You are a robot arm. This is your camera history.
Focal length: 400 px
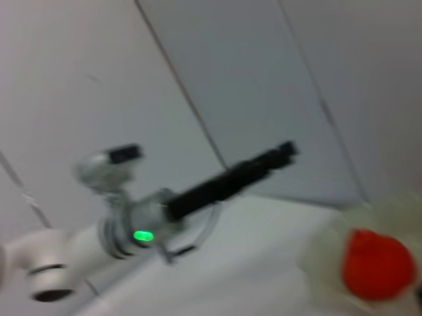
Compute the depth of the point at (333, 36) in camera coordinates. The depth is 53.0 centimetres.
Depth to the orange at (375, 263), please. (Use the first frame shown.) It's about 46.0 centimetres away.
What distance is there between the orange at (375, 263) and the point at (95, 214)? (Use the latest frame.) I'd say 59.2 centimetres.
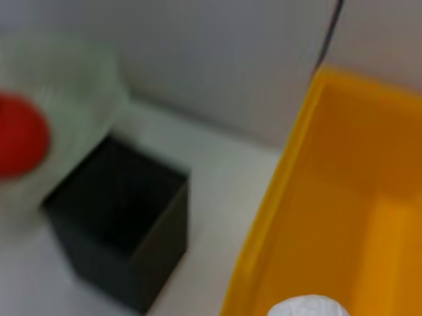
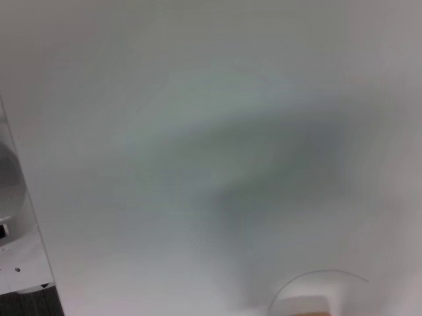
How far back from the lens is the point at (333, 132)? Roughly 18.4 centimetres.
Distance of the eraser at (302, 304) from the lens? I'd estimate 18.8 centimetres.
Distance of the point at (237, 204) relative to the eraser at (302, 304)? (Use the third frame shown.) About 5.6 centimetres, straight-line.
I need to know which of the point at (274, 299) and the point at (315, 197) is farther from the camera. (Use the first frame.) The point at (315, 197) is the farther one.
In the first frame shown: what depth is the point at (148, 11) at About 88.4 centimetres from the camera.
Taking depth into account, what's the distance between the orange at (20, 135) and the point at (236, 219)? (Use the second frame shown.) They're about 21.4 centimetres apart.
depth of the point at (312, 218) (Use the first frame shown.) It's about 74.2 centimetres away.
